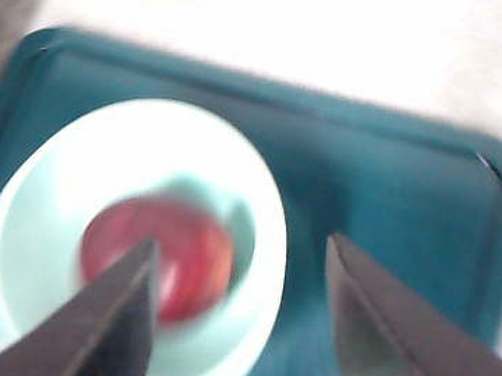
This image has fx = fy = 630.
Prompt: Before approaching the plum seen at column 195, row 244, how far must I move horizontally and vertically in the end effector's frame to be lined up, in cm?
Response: It's 1.8 cm left and 6.6 cm down in the gripper's frame.

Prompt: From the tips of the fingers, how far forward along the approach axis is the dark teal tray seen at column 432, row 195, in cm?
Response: 14.3 cm.

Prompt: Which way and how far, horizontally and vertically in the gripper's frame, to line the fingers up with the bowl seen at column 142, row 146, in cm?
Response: Move 4.4 cm left and 4.6 cm down.

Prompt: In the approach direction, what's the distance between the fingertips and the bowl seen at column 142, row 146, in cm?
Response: That'd be 15.1 cm.

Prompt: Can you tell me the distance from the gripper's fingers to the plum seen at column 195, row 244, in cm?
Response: It's 12.5 cm.

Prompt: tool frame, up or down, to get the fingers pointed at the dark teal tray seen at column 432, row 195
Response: It's down.

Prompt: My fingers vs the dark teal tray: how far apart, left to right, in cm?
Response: About 8.5 cm right.

